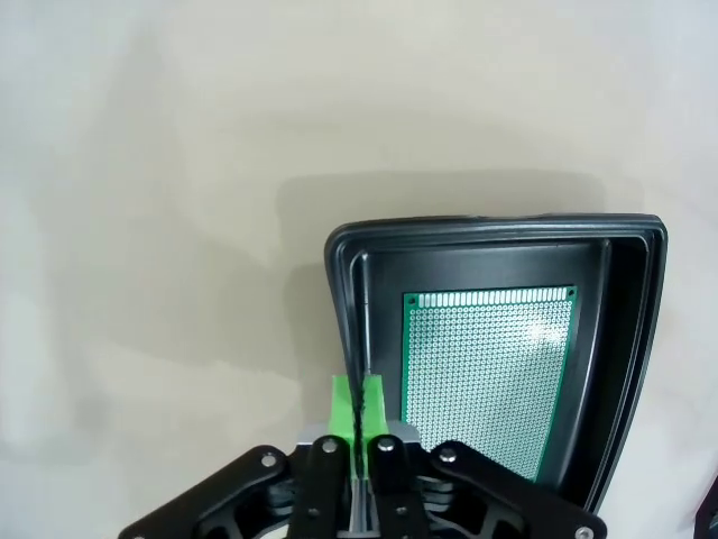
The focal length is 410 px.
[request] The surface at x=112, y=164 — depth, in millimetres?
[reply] About 142 millimetres from the camera.
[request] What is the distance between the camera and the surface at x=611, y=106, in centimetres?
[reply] That's 14.8 centimetres.
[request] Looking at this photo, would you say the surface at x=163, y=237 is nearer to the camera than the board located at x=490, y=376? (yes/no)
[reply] Yes
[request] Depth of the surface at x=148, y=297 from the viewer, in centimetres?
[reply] 15.8 centimetres.
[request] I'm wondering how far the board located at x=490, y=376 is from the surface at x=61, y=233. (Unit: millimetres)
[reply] That's roughly 207 millimetres.
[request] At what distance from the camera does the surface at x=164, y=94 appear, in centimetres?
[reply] It's about 13.6 centimetres away.
